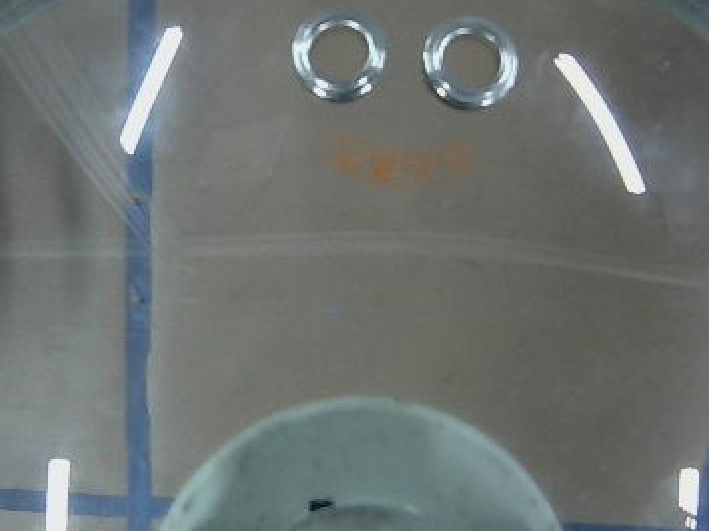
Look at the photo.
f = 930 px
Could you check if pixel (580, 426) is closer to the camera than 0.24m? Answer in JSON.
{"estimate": false}
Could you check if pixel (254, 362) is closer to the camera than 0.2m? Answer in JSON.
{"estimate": false}
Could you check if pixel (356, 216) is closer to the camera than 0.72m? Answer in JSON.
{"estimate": true}
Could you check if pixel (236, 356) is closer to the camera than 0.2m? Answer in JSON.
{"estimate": false}
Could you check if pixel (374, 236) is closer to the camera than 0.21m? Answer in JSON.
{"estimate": false}
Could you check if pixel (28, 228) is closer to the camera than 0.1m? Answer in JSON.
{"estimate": false}
